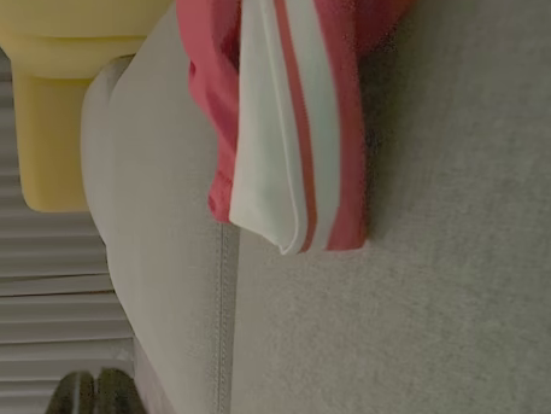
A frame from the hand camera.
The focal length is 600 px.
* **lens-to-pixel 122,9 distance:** 110.3 cm
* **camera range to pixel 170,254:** 68.2 cm
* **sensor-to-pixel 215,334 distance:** 60.2 cm
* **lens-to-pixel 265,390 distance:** 31.3 cm
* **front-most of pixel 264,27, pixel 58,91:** pixel 264,27
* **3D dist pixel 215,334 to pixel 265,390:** 29.6 cm
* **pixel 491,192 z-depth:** 17.6 cm
